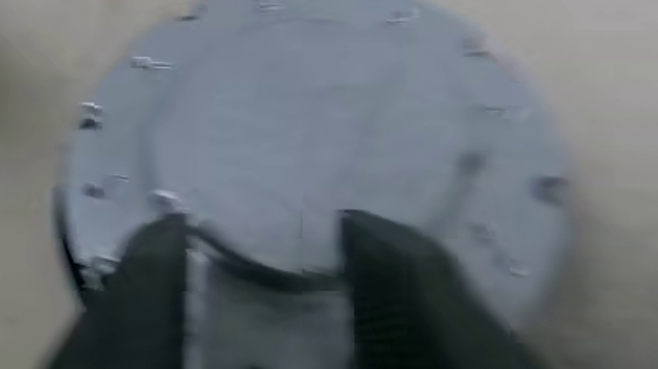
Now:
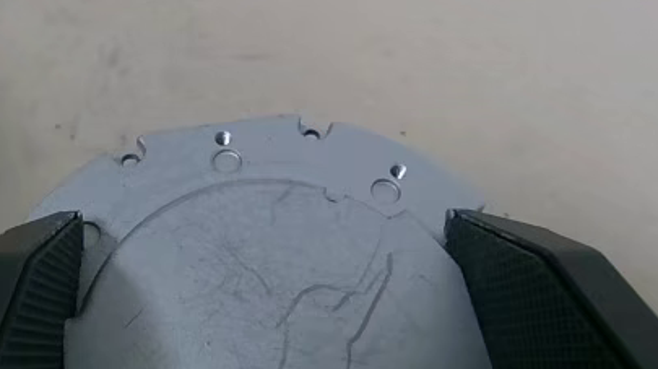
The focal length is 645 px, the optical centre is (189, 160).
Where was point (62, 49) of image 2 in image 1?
[76, 2]
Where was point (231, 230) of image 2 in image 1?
[241, 76]
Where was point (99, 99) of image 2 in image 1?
[114, 36]
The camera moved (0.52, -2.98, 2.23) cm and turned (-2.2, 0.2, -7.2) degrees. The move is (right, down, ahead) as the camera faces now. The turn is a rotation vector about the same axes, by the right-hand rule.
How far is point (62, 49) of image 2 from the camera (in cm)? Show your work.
Same point in image 1: (76, 2)
Lens distortion: small
With the camera's turn undone = (76, 2) rotated by (2.2, -0.2, 7.2) degrees = (95, -38)
Shift in y = -38 − 49 = -87 px
Pixels from centre = -38 − 160 = -198 px
Depth = (focal length × move down − pixels from centre × move ahead) / shift = (645 × (-2.98) − (-198) × 2.23) / (-87) = (-1922.1 − (-441.54)) / (-87) = -1480.56 / (-87) = 17.0 cm
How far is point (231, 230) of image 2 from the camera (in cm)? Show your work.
Same point in image 1: (241, 76)
Lens distortion: small
With the camera's turn undone = (241, 76) rotated by (2.2, -0.2, 7.2) degrees = (251, 58)
Shift in y = 58 − 230 = -172 px
Pixels from centre = 58 − 160 = -102 px
Depth = (focal length × move down − pixels from centre × move ahead) / shift = (645 × (-2.98) − (-102) × 2.23) / (-172) = (-1922.1 − (-227.46)) / (-172) = -1694.64 / (-172) = 9.9 cm
